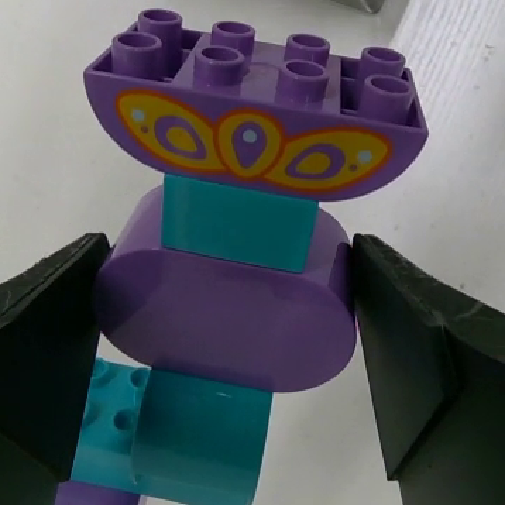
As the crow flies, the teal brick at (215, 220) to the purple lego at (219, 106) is 27 mm.
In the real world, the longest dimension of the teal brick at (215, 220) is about 32 mm.
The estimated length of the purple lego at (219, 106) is 63 mm.
